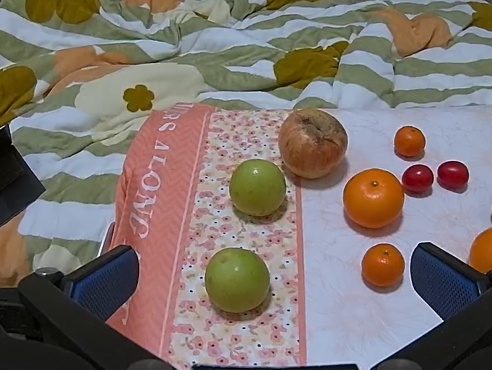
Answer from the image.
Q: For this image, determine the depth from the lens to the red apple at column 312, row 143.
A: 41.1 centimetres
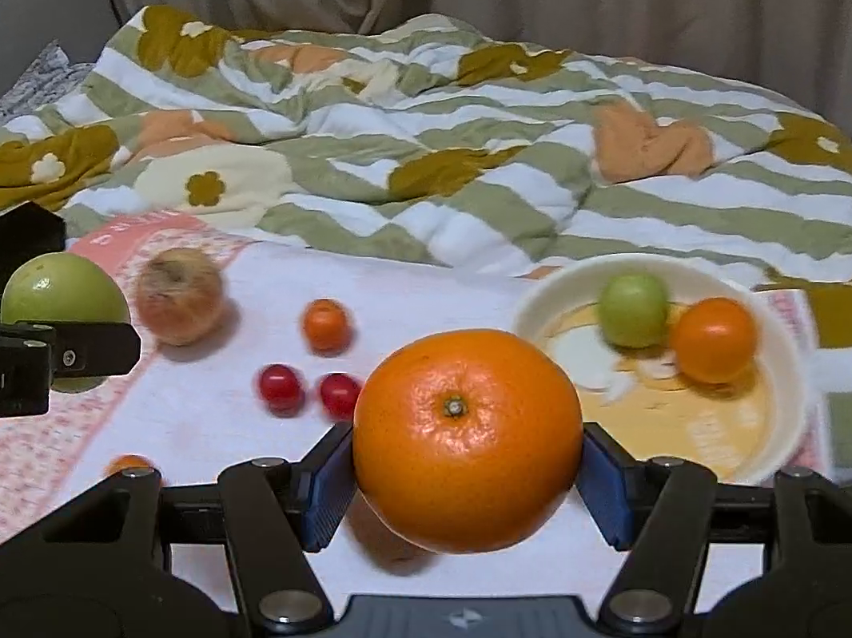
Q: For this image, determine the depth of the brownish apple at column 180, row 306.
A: 38.5 centimetres
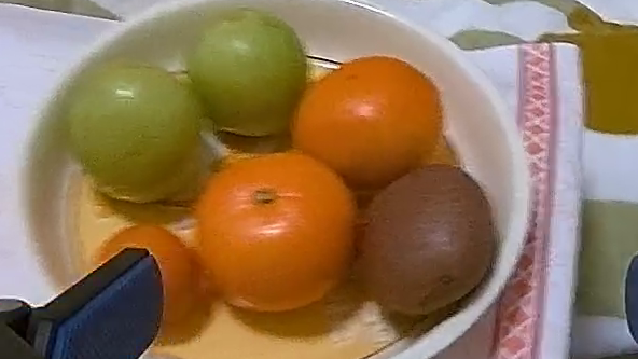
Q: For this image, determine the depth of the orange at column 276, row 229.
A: 26.3 centimetres
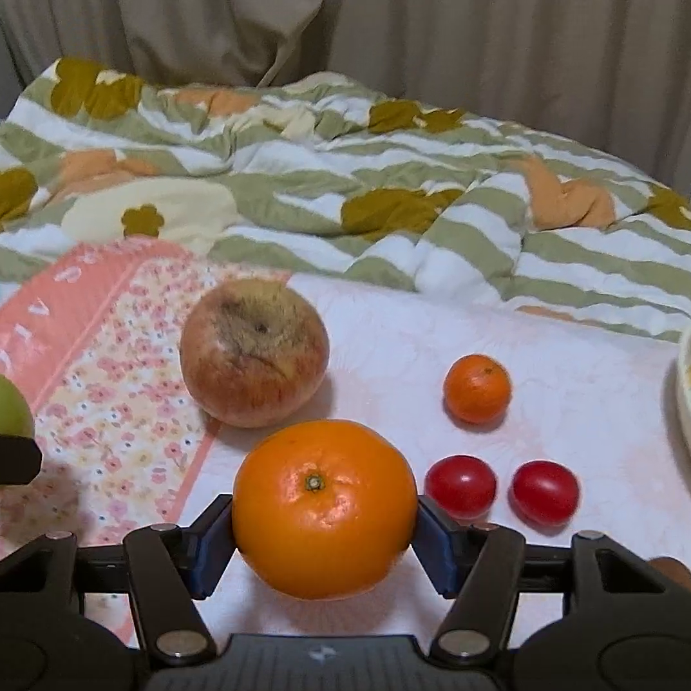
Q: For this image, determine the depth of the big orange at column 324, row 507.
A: 11.5 centimetres
